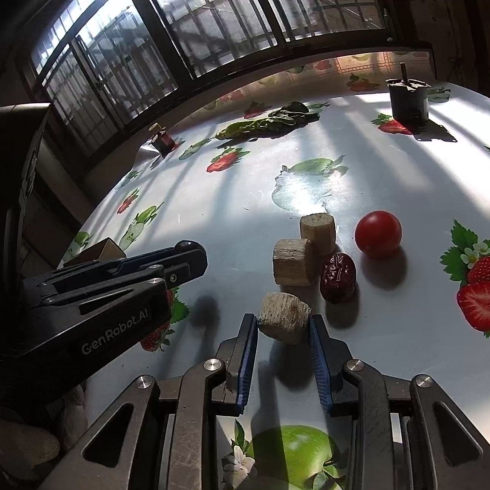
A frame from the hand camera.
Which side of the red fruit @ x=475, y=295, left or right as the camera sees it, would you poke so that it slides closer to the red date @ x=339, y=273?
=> right
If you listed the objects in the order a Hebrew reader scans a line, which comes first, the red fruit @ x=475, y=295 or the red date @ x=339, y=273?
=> the red fruit
